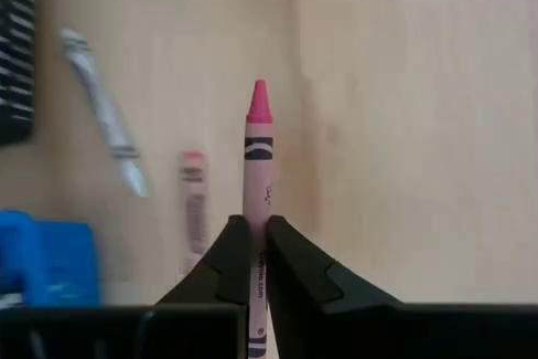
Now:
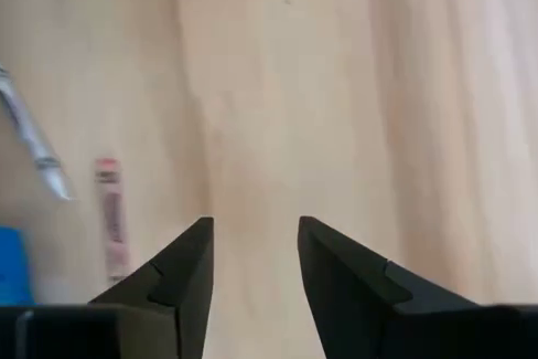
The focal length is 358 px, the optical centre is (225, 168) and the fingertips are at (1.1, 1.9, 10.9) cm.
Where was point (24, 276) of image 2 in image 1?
[92, 278]
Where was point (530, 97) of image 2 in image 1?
out of view
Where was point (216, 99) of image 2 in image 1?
[331, 83]
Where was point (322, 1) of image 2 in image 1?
out of view
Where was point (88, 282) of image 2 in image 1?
[160, 286]
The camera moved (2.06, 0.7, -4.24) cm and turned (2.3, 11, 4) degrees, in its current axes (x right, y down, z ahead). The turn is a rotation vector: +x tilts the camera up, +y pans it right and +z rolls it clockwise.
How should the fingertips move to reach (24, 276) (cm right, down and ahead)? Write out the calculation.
Match in image 1: (92, 278)
Lens distortion: small
Corrected for the turn = (92, 278) rotated by (-2.3, -11, -4) degrees = (14, 318)
Parallax in y = 318 - 276 = 42 px
Pixels from centre = 318 - 168 = 150 px
Depth = (focal length * move down - pixels from centre * move ahead) / parallax = (358 * 0.7 - 150 * (-4.24)) / 42 = (250.6 - (-636)) / 42 = 886.6 / 42 = 21.1 cm
Right of the camera: about -12.0 cm
Down from the camera: about 6.4 cm
From the fingertips = (right, down, depth) - fingertips = (-12.0, 6.4, 21.1) - (1.1, 1.9, 10.9) = (-13.1, 4.5, 10.2) cm
Between the fingers? no
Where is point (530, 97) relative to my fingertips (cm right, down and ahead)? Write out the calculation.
Match in image 1: out of view, so can't triangulate
Estimated depth: about 21.5 cm
Right of the camera: about 18.7 cm
Down from the camera: about -4.3 cm
From the fingertips = (right, down, depth) - fingertips = (18.7, -4.3, 21.5) - (1.1, 1.9, 10.9) = (17.6, -6.2, 10.6) cm
Between the fingers? no
